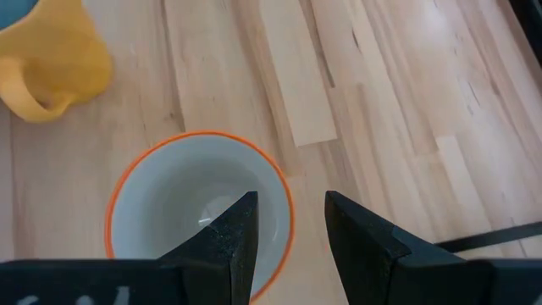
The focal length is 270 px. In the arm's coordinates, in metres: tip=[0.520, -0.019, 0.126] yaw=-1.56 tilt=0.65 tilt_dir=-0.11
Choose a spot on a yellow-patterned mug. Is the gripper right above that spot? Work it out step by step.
Yellow-patterned mug: pixel (55, 60)
Spot straight below the gripper: (285, 206)
Gap right in the picture ≈ -0.145 m
Gap up in the picture ≈ 0.096 m
Picture right, in the arm's axes = (cos(yaw), sin(yaw)) = (cos(-1.56), sin(-1.56)) = (0.011, -1.000)
Picture up, in the arm's axes = (-sin(yaw), cos(yaw)) = (1.000, 0.011)
Move = gap right · picture right + gap up · picture up = -0.145 · (0.011, -1.000) + 0.096 · (1.000, 0.011) = (0.094, 0.146) m
New position = tip + move = (0.520, -0.019) + (0.094, 0.146) = (0.614, 0.127) m
Distance to move = √(0.094² + 0.146²) = 0.174 m
Lined up (within 0.02 m)? 0.174 ≥ 0.02, so no
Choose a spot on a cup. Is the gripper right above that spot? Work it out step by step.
Cup: pixel (189, 178)
Spot straight below the gripper: (285, 206)
Gap right in the picture ≈ -0.049 m
Gap up in the picture ≈ 0.016 m
Picture right, in the arm's axes = (cos(yaw), sin(yaw)) = (cos(-1.56), sin(-1.56)) = (0.011, -1.000)
Picture up, in the arm's axes = (-sin(yaw), cos(yaw)) = (1.000, 0.011)
Move = gap right · picture right + gap up · picture up = -0.049 · (0.011, -1.000) + 0.016 · (1.000, 0.011) = (0.015, 0.049) m
New position = tip + move = (0.520, -0.019) + (0.015, 0.049) = (0.535, 0.030) m
Distance to move = √(0.015² + 0.049²) = 0.051 m
Lined up (within 0.02 m)? 0.051 ≥ 0.02, so no
